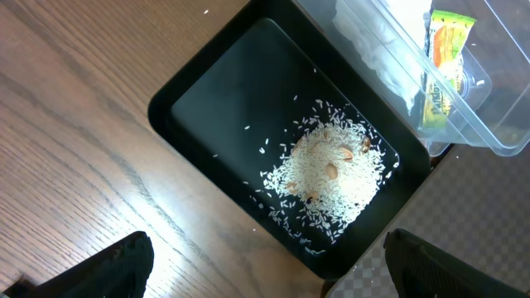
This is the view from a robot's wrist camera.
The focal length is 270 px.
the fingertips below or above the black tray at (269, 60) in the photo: Below.
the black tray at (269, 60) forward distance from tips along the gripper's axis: 25.1 centimetres.
